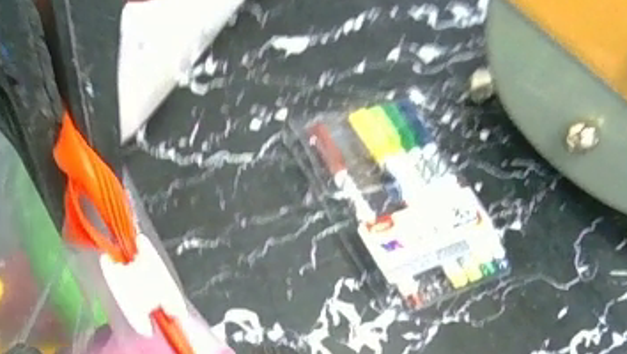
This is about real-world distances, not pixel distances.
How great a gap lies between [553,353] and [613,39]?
7.54 inches

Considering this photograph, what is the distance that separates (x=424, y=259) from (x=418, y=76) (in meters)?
0.17

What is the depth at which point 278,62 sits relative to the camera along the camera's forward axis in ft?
1.88

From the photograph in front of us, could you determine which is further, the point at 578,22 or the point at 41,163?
the point at 578,22

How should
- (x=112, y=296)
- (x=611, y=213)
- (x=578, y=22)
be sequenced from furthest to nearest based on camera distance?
(x=611, y=213) > (x=578, y=22) > (x=112, y=296)

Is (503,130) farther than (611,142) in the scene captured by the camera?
Yes

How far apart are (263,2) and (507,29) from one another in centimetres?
17.8

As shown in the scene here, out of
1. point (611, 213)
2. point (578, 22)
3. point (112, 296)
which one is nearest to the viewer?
point (112, 296)

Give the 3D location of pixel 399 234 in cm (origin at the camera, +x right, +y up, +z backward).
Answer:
(5.2, -3.7, -50.0)

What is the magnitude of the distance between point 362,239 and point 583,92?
6.57 inches

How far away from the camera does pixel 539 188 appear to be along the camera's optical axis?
579mm

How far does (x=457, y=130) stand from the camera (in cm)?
58.7

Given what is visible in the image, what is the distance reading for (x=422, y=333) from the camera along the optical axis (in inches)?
18.92

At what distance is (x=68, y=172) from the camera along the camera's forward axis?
0.14 meters

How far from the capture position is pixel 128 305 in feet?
0.42

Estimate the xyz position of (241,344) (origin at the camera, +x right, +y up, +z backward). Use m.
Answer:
(-0.042, -0.097, -0.439)

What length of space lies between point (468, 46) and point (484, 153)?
10.2cm

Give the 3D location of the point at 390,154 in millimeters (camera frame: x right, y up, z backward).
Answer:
(50, 14, -540)

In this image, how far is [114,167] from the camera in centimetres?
15.4

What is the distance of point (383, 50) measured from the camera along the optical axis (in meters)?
0.61

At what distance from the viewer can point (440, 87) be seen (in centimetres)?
60.6

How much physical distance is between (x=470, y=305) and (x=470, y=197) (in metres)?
0.07

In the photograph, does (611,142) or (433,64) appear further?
(433,64)
